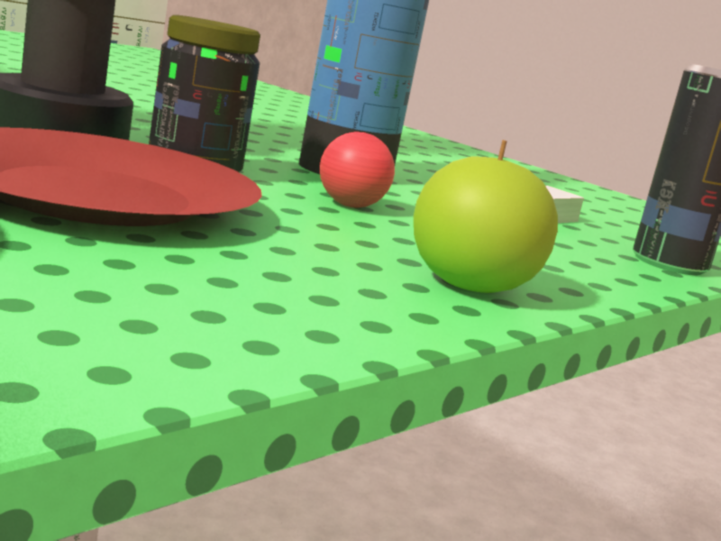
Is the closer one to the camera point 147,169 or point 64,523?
point 64,523

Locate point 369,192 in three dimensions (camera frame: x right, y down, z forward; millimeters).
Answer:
(6, -50, 599)

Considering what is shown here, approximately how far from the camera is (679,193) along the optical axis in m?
0.61

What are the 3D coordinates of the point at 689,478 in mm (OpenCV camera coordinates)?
(890, 562, 2504)

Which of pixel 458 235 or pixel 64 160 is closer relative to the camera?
pixel 458 235

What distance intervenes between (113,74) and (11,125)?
1.463 ft

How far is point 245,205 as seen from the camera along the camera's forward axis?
49.3cm

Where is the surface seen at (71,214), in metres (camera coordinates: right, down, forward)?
(-0.142, -0.028, 0.456)

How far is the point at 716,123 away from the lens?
59.1cm

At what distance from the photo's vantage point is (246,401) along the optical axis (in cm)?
30.5

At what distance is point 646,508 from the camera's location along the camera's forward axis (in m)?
2.29

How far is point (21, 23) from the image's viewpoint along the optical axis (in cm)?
127.4

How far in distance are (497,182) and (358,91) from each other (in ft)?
0.86

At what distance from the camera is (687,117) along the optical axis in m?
0.60

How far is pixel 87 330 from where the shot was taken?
1.104 ft

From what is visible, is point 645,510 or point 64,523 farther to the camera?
point 645,510

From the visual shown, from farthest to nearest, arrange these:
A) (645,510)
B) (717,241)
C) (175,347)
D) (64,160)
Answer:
(645,510) → (717,241) → (64,160) → (175,347)

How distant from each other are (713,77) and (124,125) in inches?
15.55

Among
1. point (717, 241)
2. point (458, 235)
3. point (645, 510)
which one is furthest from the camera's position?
point (645, 510)

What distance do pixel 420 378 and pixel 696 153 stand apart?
0.32 metres

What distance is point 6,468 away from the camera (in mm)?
242

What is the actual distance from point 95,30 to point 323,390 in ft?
1.30

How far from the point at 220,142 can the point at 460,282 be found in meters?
0.22
